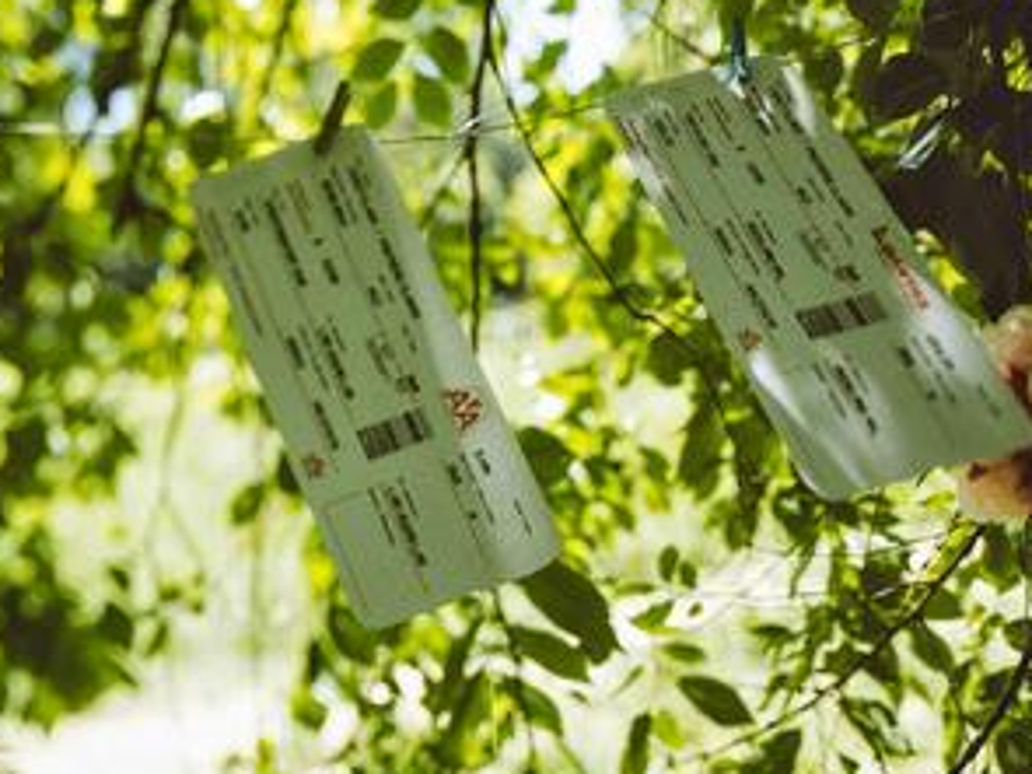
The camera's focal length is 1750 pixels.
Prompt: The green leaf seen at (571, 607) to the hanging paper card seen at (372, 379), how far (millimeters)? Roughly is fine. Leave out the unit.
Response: 222

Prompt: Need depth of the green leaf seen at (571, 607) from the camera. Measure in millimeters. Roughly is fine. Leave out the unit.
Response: 842

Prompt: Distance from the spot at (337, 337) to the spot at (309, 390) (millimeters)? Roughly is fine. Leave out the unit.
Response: 24

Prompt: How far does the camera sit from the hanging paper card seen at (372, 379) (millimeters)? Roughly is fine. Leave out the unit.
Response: 673

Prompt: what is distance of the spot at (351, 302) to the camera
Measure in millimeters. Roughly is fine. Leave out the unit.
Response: 680

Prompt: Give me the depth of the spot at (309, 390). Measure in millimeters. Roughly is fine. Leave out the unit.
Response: 669

